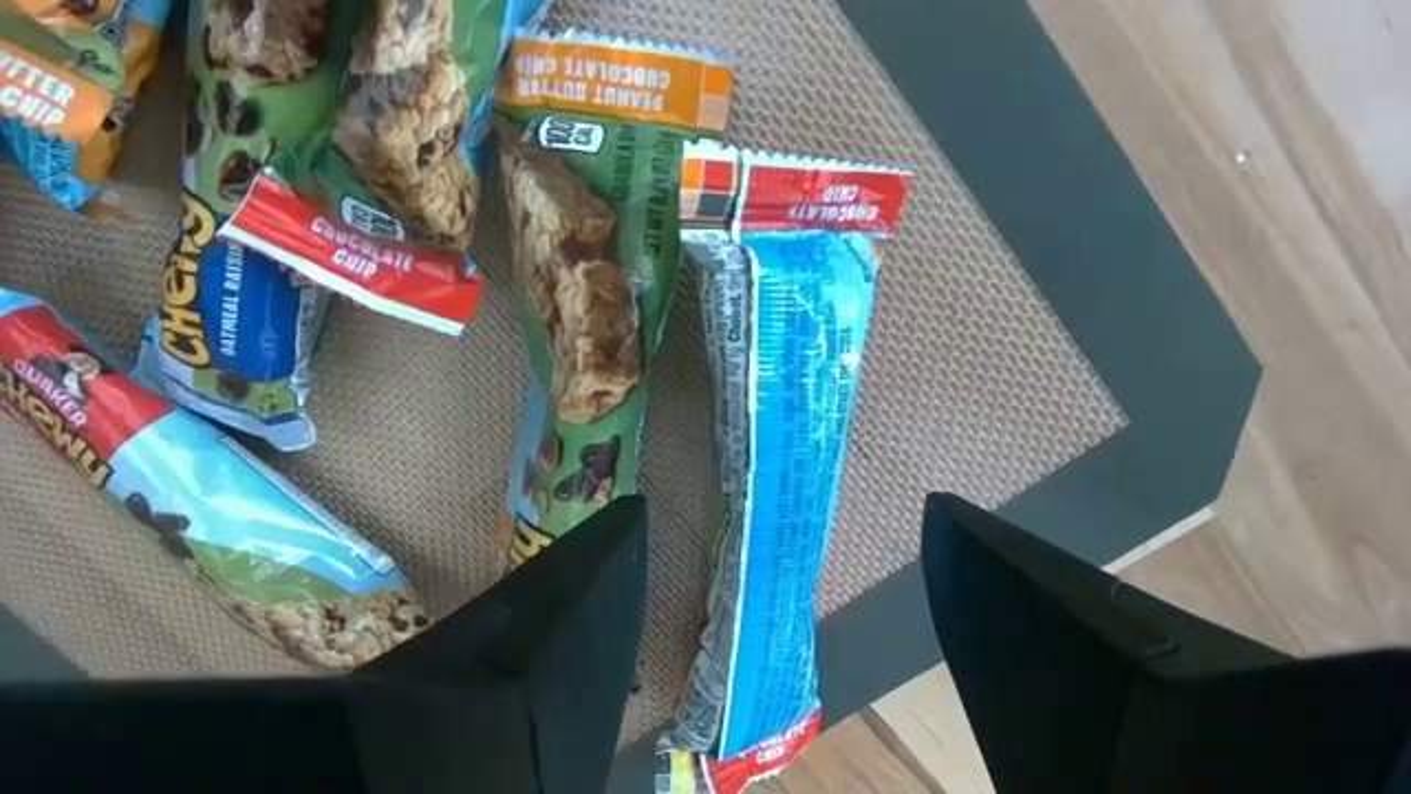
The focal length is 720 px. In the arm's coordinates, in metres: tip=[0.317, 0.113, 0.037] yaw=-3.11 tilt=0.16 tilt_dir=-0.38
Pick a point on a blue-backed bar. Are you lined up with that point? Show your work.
Blue-backed bar: pixel (777, 444)
Going straight down, the gripper lands at: (786, 489)
Gap right in the picture ≈ -0.002 m
Gap up in the picture ≈ 0.008 m
Picture right, in the arm's axes = (cos(yaw), sin(yaw)) = (cos(-3.11), sin(-3.11)) = (-1.000, -0.032)
Picture up, in the arm's axes = (-sin(yaw), cos(yaw)) = (0.032, -1.000)
Move = gap right · picture right + gap up · picture up = -0.002 · (-1.000, -0.032) + 0.008 · (0.032, -1.000) = (0.002, -0.008) m
Target = tip + move = (0.317, 0.113) + (0.002, -0.008) = (0.319, 0.105) m
Distance to move = √(0.002² + (-0.008)²) = 0.008 m
Lined up (within 0.02 m)? 0.008 < 0.02, so yes
